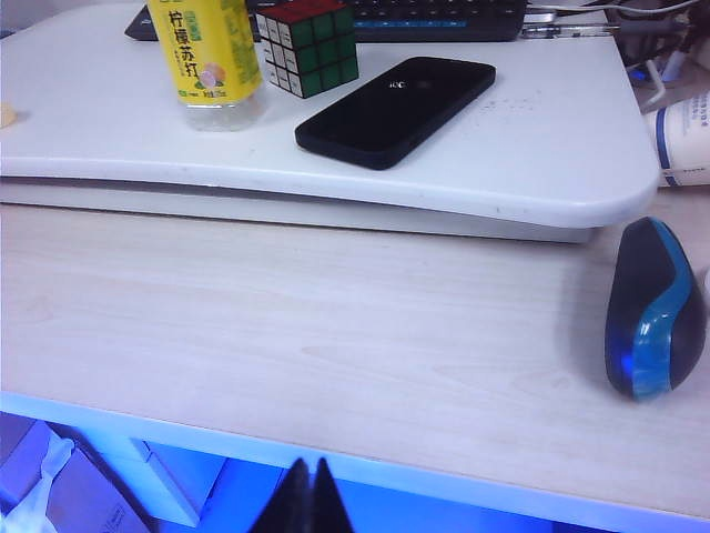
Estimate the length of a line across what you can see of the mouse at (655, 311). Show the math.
Actual span ~ 8.6 cm
Edges: (650, 398), (662, 223)
Apparent span = sqrt((662 - 650)**2 + (398 - 223)**2) = 175 px
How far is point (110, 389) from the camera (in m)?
0.282
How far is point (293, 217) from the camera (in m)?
0.369
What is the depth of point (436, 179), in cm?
30.5
